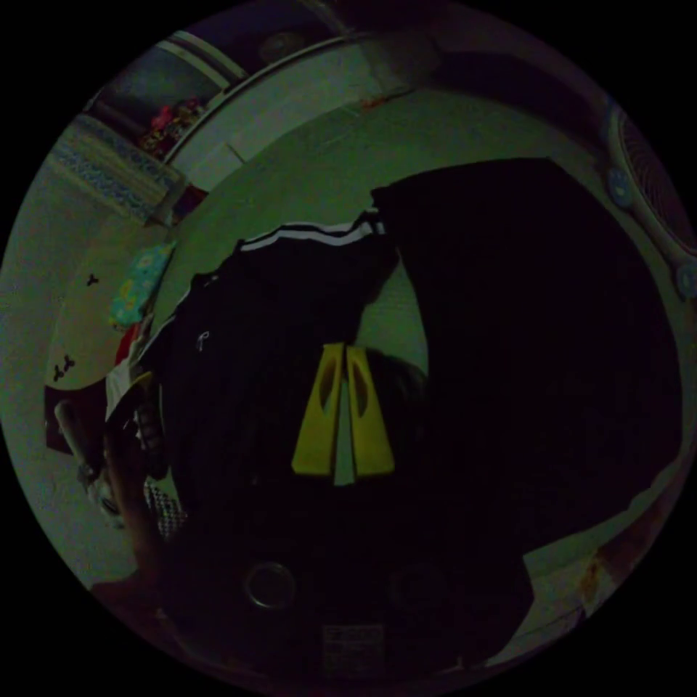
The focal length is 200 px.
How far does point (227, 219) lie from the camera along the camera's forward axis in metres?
0.60

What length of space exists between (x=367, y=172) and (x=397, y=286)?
312 mm

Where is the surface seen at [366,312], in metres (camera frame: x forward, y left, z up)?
(0.247, -0.018, 0.052)

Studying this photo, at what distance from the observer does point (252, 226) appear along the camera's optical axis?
18.49 inches

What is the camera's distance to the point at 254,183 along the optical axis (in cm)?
61.5

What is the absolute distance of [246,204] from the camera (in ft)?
1.84

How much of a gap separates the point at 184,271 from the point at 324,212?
0.76 meters

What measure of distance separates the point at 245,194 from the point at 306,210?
1.747ft

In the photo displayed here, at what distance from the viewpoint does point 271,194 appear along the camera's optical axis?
1.609 ft

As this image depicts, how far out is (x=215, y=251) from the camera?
0.55 meters

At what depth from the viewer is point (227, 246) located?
510 millimetres

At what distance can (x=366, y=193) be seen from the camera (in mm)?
313

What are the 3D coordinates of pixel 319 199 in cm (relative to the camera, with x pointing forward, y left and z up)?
(36.7, 6.8, 33.5)

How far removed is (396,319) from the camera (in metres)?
0.23

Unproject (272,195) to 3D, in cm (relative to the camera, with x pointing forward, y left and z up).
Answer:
(48.3, 23.6, 47.7)
